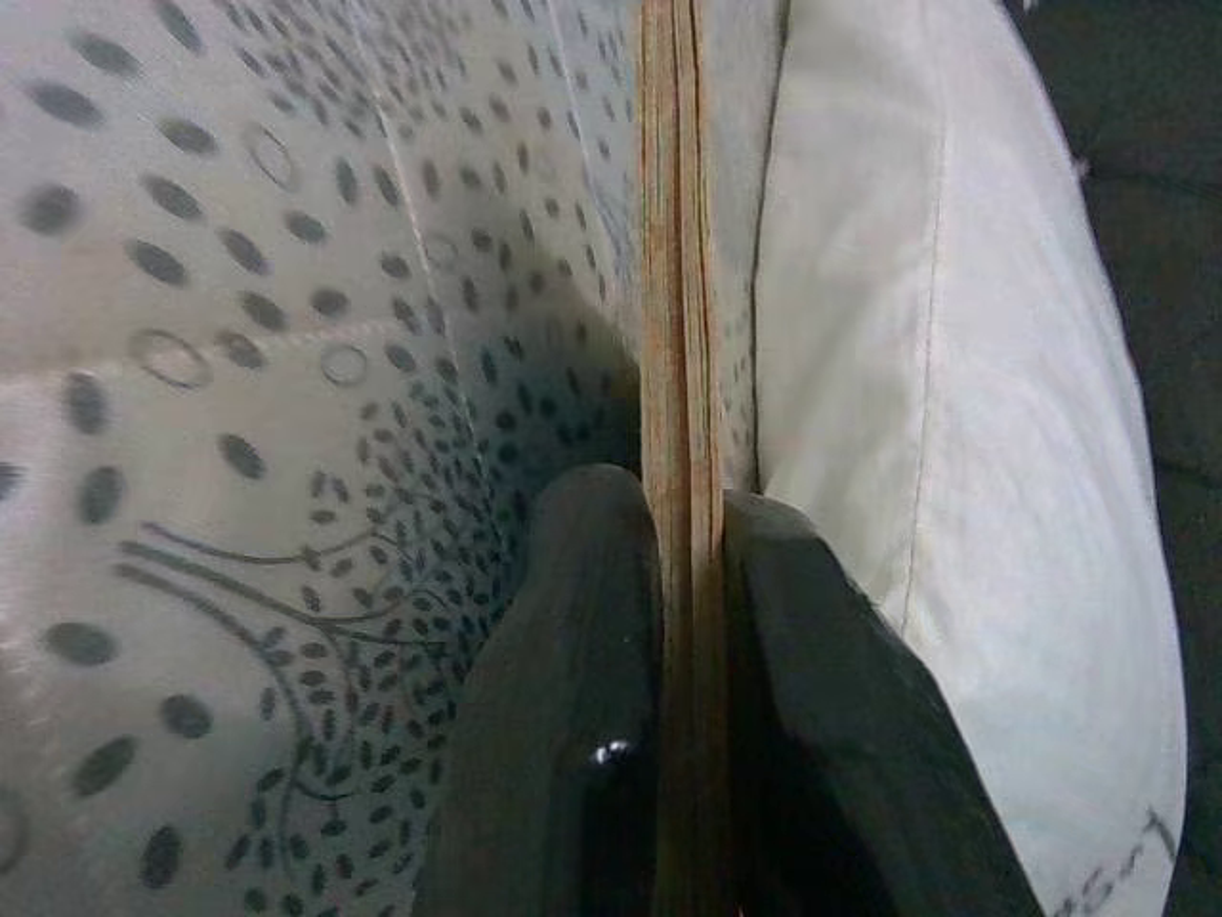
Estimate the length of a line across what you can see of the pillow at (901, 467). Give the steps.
True span ≈ 16.4 cm
Endpoints: (765, 488), (1144, 431)
Span in the image = √((1144 − 765)² + (488 − 431)²) = 383 px
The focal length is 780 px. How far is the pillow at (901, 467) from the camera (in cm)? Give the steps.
Distance = focal length × true span / span in the image = 780 × 16.4 / 383 = 33.4 cm
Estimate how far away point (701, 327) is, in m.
0.101
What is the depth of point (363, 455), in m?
0.130
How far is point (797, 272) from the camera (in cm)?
41.3
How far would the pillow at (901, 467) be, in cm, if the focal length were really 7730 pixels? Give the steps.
Distance = focal length × true span / span in the image = 7730 × 16.4 / 383 = 331.0 cm
